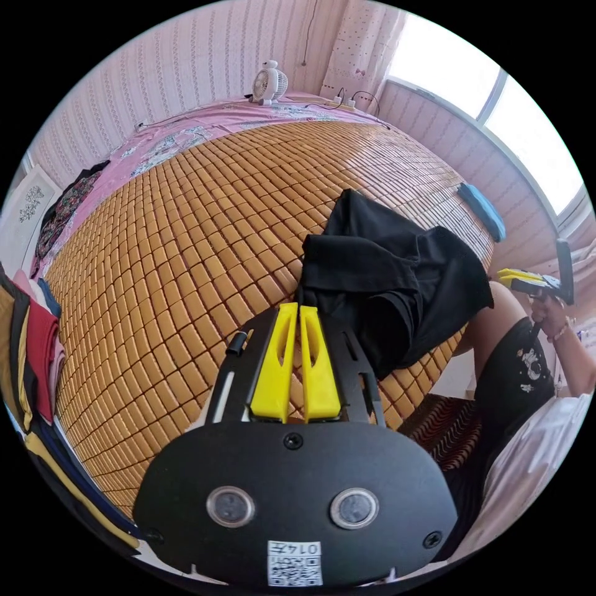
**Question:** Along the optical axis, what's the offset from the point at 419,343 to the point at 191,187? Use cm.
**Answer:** 9.3 cm.

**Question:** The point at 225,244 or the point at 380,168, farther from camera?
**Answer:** The point at 380,168.

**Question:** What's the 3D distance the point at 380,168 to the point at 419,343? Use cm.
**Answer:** 58.4 cm.

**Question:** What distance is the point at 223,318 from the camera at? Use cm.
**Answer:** 25.0 cm.

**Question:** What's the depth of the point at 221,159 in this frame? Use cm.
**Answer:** 39.4 cm.

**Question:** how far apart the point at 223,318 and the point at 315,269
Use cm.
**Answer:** 16.3 cm.

